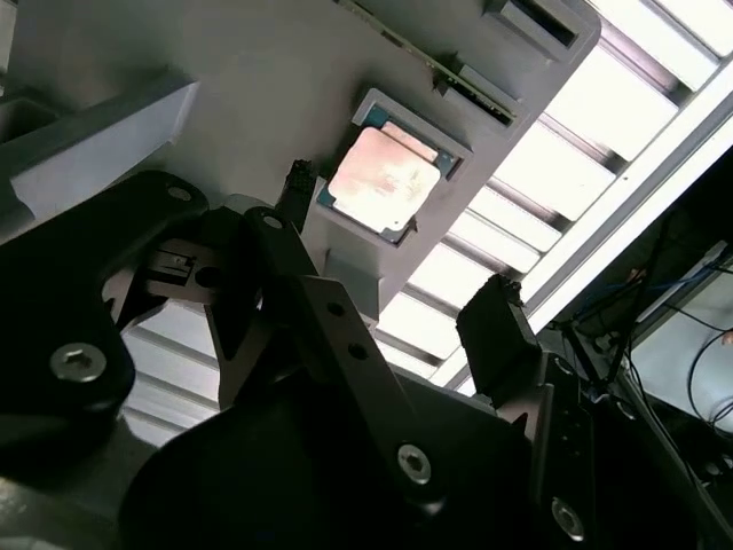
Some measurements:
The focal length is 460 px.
closest to cam between point column 670, row 61 and point column 72, row 188?
[A] point column 670, row 61
[B] point column 72, row 188
B
dist point column 322, row 235 to point column 326, row 210?
[A] 0.5 in
[B] 0.9 in
B
Which lies at the greater depth: point column 410, row 424 or point column 322, row 235?
[A] point column 322, row 235
[B] point column 410, row 424
A
From where the camera sits, does point column 260, row 112 lie nearer than point column 506, row 300?
[A] Yes
[B] No
B
What distance is point column 326, row 210 from the camera at?
[A] 2.3 in
[B] 3.6 in
[C] 5.7 in
[D] 8.9 in
D
